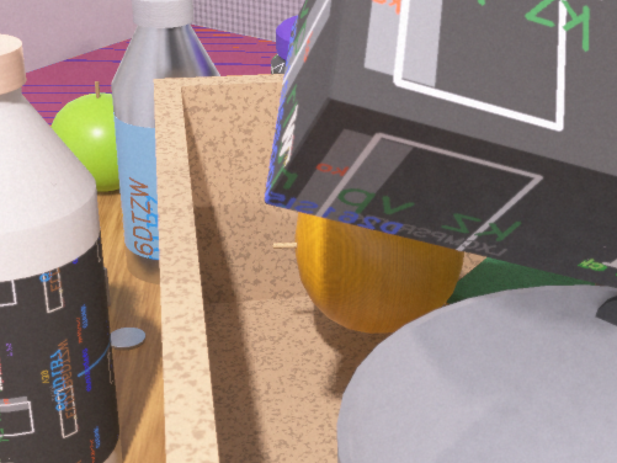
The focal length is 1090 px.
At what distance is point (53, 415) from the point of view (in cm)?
40.3

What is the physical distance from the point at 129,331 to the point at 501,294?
0.744 ft

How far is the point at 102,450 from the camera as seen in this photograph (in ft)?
1.403

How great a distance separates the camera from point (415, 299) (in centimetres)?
46.1

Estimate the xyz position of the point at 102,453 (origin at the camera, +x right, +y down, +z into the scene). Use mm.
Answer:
(-79, 85, 428)

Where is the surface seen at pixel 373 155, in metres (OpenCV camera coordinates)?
(0.018, -0.021, 0.305)

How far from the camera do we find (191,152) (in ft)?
1.721

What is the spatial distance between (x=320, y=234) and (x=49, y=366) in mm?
126

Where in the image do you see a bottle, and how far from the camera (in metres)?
(6,289), 0.375 metres

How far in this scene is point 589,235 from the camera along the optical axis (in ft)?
1.095

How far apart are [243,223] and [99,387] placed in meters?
0.150

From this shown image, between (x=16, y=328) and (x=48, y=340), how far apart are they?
1.3 cm

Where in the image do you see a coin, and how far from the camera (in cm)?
(127, 339), 53.5 cm

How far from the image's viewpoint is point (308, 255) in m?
0.468

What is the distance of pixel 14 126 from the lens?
37.3cm

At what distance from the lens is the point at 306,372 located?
0.505 m
